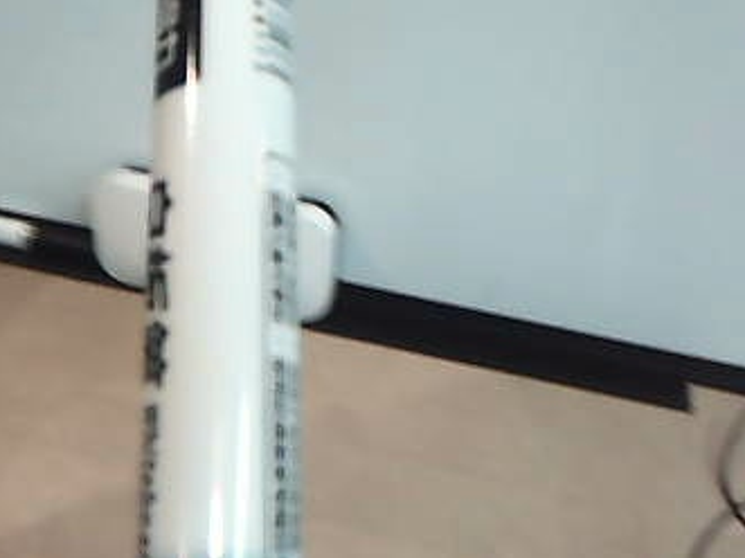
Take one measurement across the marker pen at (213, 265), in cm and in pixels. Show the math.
True span: about 1.4 cm
Edge pixels: (149, 267), (295, 264)
Span in the image = sqrt((295 - 149)^2 + (267 - 264)^2) = 146 px
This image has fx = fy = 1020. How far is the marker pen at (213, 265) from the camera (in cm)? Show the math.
Depth = focal length * true span / span in the image = 1020 * 1.4 / 146 = 9.8 cm
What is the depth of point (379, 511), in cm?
131.8
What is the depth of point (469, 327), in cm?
50.2
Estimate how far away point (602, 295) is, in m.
0.48
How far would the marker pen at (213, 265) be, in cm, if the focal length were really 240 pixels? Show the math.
Depth = focal length * true span / span in the image = 240 * 1.4 / 146 = 2.3 cm
